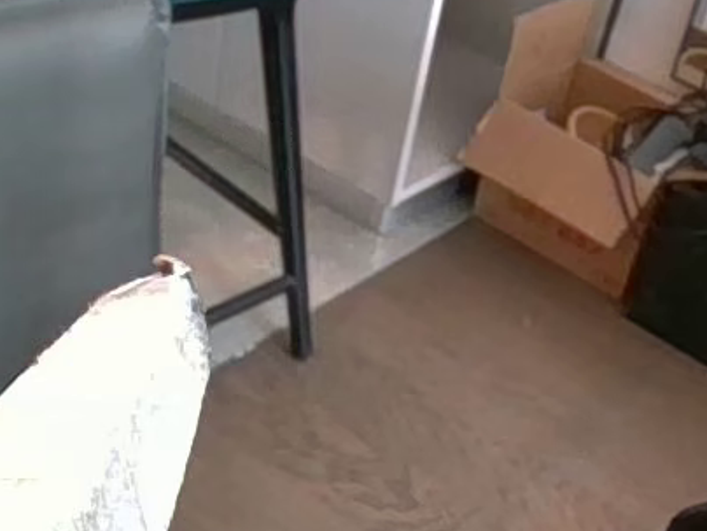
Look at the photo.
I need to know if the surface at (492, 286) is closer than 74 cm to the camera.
No

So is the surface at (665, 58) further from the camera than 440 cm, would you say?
No

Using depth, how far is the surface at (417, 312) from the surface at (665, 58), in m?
0.708 m

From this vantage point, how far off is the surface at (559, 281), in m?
1.839 m

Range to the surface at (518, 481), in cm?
144.3 cm

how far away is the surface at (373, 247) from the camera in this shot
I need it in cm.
181.8 cm

